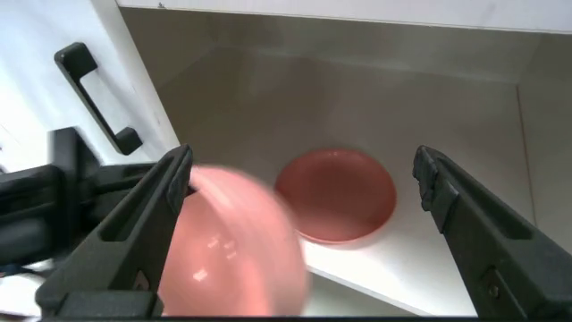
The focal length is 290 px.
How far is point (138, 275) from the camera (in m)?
0.074
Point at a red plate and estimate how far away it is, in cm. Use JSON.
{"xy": [334, 183], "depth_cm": 39.4}
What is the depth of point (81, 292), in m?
0.059
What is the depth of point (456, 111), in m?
0.452
